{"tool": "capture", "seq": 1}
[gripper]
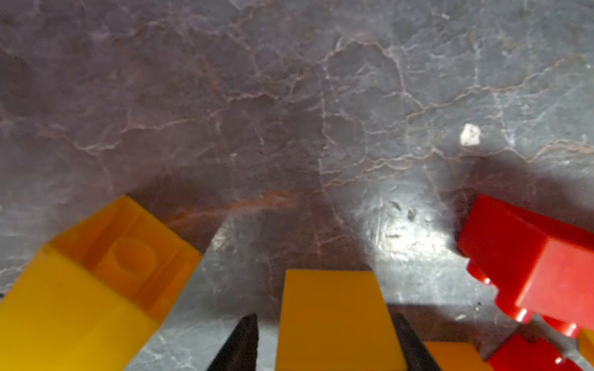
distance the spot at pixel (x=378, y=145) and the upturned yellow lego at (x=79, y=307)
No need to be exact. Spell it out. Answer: Four inches
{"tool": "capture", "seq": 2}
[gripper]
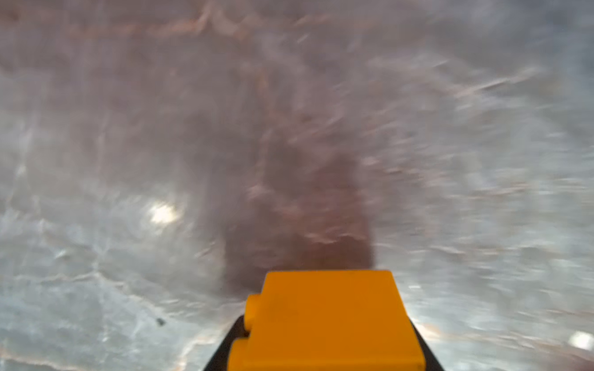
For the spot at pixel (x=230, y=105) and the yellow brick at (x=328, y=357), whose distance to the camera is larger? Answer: The spot at pixel (x=230, y=105)
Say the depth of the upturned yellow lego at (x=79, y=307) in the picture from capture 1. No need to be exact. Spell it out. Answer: Three inches
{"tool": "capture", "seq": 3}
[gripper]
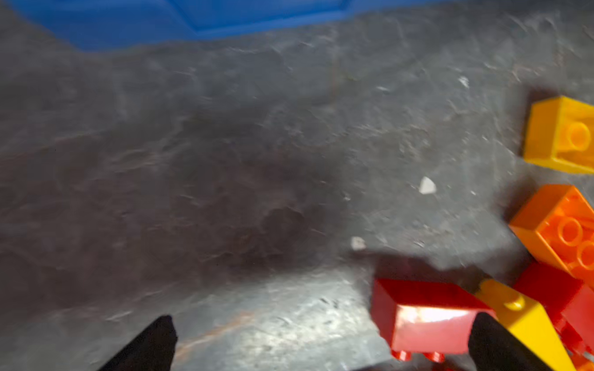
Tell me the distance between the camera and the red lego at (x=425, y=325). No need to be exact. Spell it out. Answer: Five inches
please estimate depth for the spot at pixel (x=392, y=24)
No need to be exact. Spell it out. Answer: Six inches
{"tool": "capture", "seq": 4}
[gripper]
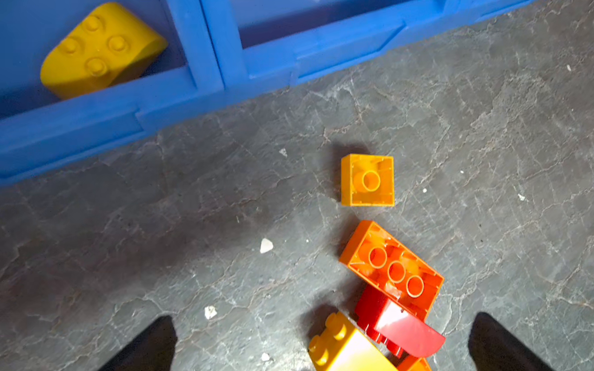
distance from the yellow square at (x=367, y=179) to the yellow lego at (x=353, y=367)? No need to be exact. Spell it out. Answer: Four inches
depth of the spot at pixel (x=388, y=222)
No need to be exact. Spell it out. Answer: Nine inches
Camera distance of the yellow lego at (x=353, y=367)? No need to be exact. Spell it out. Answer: Seven inches
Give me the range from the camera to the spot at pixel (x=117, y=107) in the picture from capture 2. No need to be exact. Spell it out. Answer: Four inches
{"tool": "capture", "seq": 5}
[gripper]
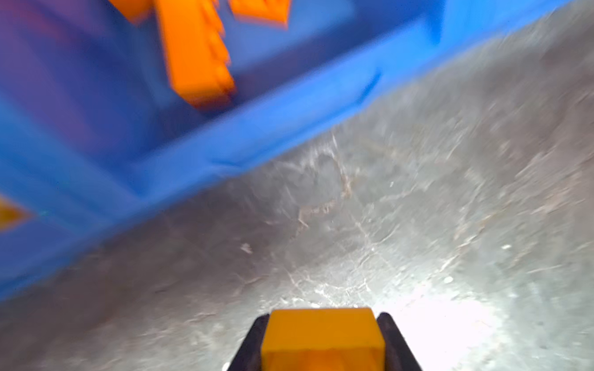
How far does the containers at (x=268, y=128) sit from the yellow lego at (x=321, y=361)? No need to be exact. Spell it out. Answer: Three inches
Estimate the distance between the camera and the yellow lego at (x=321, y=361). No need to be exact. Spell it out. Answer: Three inches
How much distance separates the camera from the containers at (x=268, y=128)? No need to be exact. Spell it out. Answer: Five inches
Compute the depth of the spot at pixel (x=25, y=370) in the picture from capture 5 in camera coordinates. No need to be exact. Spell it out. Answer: Seven inches
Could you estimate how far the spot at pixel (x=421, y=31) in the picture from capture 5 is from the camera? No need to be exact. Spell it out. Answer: Four inches
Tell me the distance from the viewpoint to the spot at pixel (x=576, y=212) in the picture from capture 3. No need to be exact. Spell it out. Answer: Six inches
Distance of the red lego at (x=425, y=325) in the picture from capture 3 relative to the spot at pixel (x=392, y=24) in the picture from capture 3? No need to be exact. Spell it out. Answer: Six inches
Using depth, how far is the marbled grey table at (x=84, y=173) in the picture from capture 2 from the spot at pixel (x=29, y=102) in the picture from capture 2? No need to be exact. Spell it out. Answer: One inch
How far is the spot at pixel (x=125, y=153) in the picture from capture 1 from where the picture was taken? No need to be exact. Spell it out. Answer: Four inches
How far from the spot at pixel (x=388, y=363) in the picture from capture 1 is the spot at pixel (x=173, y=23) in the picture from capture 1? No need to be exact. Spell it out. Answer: Four inches
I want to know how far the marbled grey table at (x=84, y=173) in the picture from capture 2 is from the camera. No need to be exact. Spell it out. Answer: Four inches
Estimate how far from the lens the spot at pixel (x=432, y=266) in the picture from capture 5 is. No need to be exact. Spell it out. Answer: Seven inches
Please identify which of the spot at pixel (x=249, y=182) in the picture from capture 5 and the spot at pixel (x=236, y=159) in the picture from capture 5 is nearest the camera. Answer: The spot at pixel (x=236, y=159) in the picture from capture 5
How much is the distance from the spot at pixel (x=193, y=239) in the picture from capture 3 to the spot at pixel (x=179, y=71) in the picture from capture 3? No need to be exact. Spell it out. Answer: Three inches
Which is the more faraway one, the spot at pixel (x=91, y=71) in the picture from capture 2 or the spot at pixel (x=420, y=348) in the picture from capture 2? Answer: The spot at pixel (x=91, y=71) in the picture from capture 2
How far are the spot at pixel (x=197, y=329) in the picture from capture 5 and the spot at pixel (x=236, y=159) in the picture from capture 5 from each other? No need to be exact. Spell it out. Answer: Four inches
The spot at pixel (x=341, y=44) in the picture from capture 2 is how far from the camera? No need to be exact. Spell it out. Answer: Four inches
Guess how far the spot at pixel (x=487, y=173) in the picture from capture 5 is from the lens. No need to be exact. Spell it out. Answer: Seven inches
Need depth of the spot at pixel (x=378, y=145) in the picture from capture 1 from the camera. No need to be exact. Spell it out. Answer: Four inches
